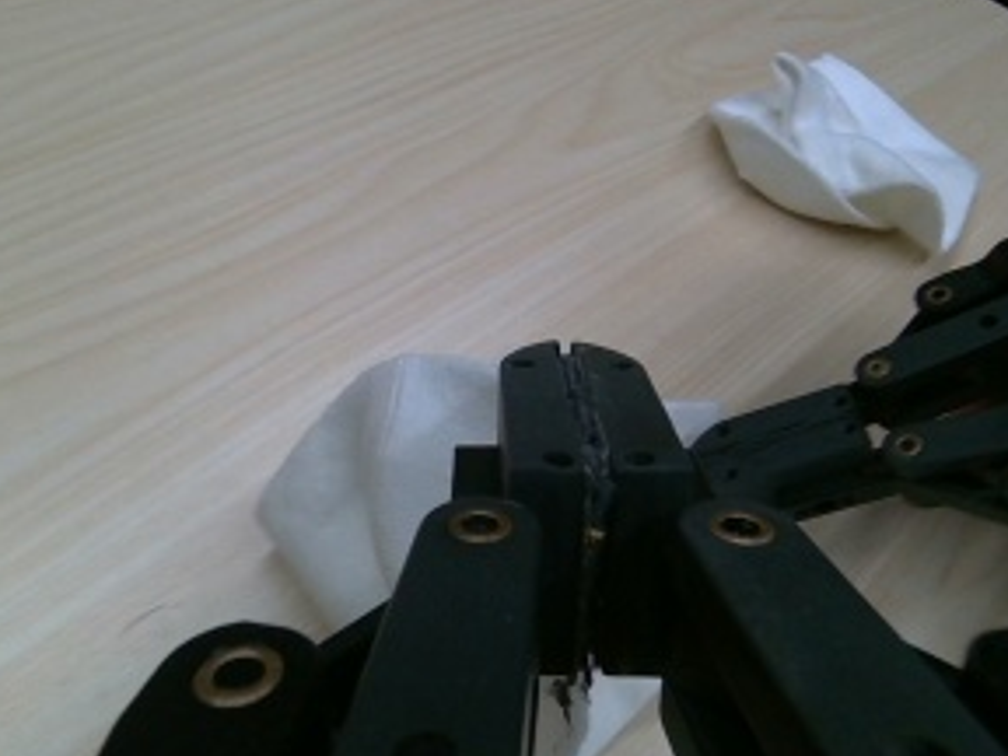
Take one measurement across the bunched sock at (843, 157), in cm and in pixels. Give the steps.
Physical span ~ 8.9 cm
Endpoints: (756, 92), (958, 244)
Span in the image = sqrt((958 - 756)**2 + (244 - 92)**2) = 253 px
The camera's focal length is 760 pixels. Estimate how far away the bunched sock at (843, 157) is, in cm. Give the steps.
Distance = focal length * physical span / span in the image = 760 * 8.9 / 253 = 26.7 cm
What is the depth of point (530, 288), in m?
0.231
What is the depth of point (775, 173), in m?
0.262
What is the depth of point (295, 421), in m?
0.191
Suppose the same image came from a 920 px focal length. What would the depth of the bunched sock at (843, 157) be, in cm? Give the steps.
Distance = focal length * physical span / span in the image = 920 * 8.9 / 253 = 32.4 cm
